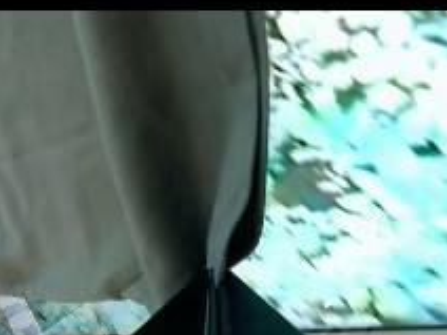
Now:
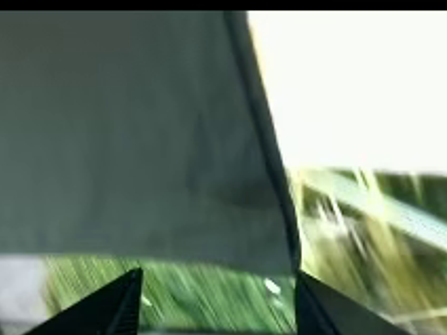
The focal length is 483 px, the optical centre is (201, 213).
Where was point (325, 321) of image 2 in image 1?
on the gripper
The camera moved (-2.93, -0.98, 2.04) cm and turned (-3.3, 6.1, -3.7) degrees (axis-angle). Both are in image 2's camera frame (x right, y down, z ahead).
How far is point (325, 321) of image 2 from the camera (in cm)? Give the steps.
Same point in image 1: it moves with the camera, so can't triangulate
Depth by eye ≈ 15.7 cm
